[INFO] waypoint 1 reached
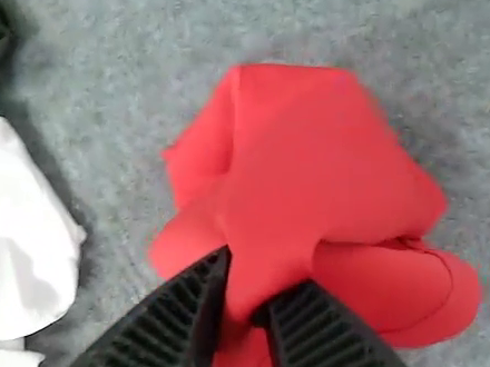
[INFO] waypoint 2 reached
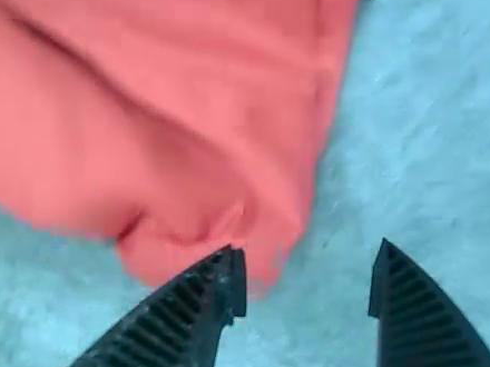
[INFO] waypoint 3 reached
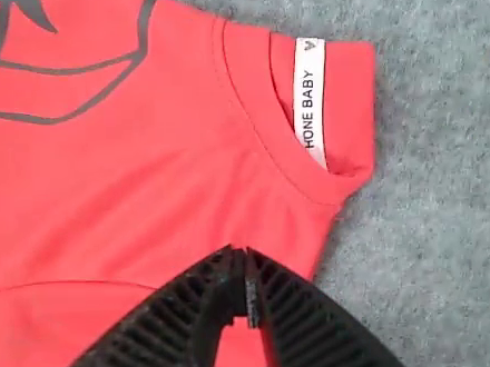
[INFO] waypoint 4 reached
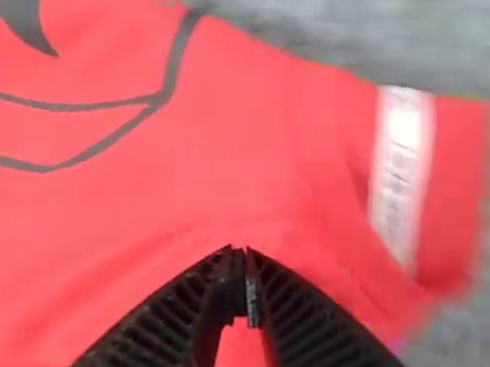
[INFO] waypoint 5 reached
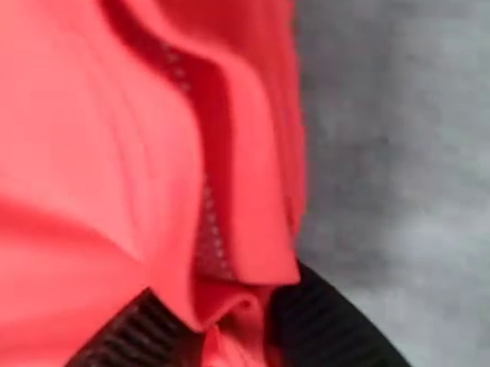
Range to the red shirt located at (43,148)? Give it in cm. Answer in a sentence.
The depth at the red shirt located at (43,148) is 13.1 cm.

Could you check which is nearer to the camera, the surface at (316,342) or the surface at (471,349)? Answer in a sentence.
Out of the surface at (316,342) and the surface at (471,349), closest to the camera is the surface at (316,342).

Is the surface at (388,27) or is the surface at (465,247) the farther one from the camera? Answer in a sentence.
Comparing how far the surface at (388,27) and the surface at (465,247) are from the camera, the farther is the surface at (465,247).

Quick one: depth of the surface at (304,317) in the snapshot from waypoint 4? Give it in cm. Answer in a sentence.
Relative to the camera, the surface at (304,317) in the snapshot from waypoint 4 sits at a depth of 10.7 cm.

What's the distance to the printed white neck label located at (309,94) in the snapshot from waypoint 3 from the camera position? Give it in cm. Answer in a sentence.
The camera is separated from the printed white neck label located at (309,94) in the snapshot from waypoint 3 by 19.4 cm.

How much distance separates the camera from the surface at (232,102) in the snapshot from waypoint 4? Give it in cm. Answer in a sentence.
The distance from the camera to the surface at (232,102) in the snapshot from waypoint 4 is 15.4 cm.

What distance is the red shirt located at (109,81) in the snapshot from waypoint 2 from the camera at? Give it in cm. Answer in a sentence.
The picture puts the red shirt located at (109,81) in the snapshot from waypoint 2 at a depth of 20.1 cm.

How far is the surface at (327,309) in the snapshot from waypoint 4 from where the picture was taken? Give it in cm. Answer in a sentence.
The picture puts the surface at (327,309) in the snapshot from waypoint 4 at a depth of 10.6 cm.

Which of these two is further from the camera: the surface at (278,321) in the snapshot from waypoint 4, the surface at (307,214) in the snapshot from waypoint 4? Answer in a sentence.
Between the surface at (278,321) in the snapshot from waypoint 4 and the surface at (307,214) in the snapshot from waypoint 4, the one lying at greater depth is the surface at (307,214) in the snapshot from waypoint 4.

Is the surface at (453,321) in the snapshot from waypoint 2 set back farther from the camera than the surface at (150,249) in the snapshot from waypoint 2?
No.

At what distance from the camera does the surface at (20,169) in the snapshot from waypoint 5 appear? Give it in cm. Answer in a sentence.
In camera coordinates, the surface at (20,169) in the snapshot from waypoint 5 has a depth of 13.5 cm.

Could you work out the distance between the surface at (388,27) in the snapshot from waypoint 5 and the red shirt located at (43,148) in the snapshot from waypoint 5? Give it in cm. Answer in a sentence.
The red shirt located at (43,148) in the snapshot from waypoint 5 lies at a distance from the surface at (388,27) in the snapshot from waypoint 5 of about 8.9 cm.

